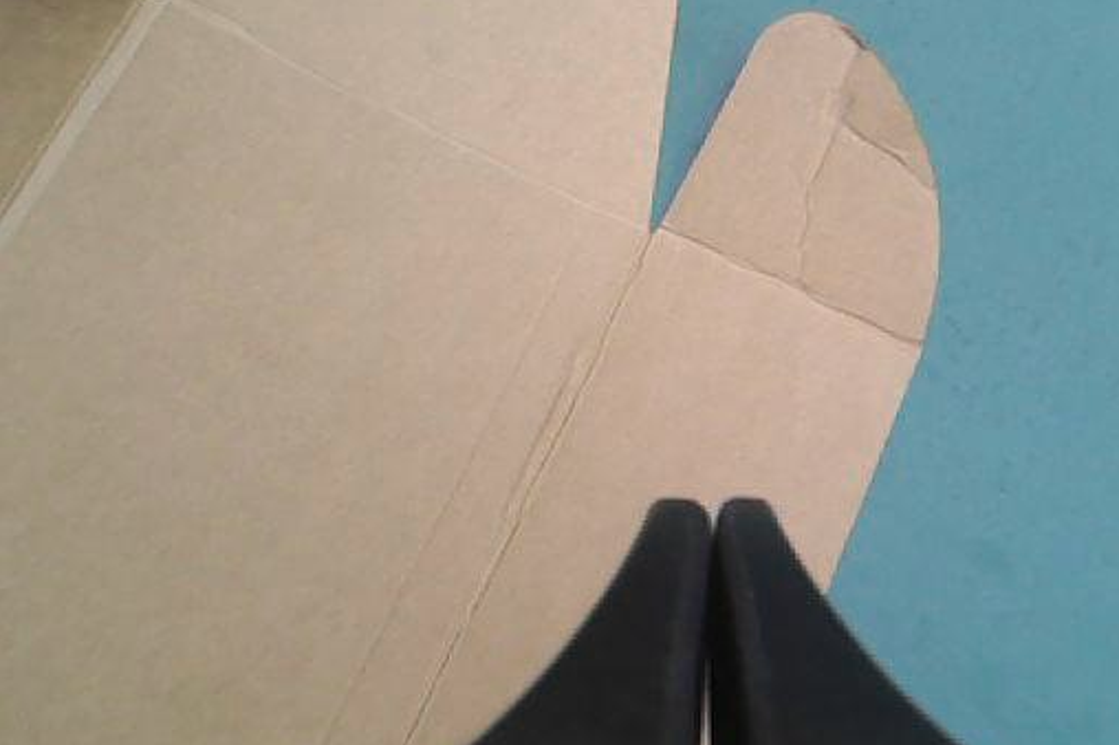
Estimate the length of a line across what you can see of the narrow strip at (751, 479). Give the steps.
True size ≈ 9.7 cm
Opposite edges: (582, 397), (851, 528)
Size in pixels = √((851 − 582)² + (528 − 397)²) = 299 px
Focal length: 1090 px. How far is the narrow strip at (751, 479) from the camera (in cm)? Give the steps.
Depth = focal length × true size / size in pixels = 1090 × 9.7 / 299 = 35.4 cm
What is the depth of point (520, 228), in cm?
36.5
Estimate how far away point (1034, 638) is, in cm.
35.0
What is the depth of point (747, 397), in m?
0.360
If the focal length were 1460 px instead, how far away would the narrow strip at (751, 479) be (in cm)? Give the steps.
Depth = focal length × true size / size in pixels = 1460 × 9.7 / 299 = 47.4 cm
